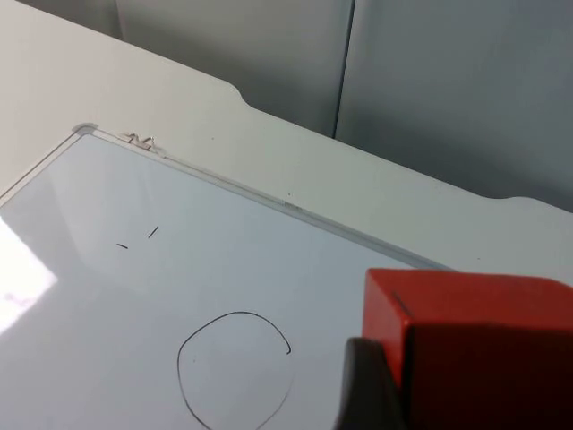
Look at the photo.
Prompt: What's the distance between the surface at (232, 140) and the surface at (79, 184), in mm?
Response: Best guess: 197 mm.

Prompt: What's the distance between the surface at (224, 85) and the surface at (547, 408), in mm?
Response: Best guess: 741 mm.

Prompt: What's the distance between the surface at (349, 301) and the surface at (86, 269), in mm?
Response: Best guess: 271 mm.

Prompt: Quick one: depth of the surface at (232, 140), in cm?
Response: Looks like 71.2 cm.

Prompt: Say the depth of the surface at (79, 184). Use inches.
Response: It's about 25.1 in away.

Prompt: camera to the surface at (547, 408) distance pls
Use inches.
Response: Somewhere near 3.9 in.

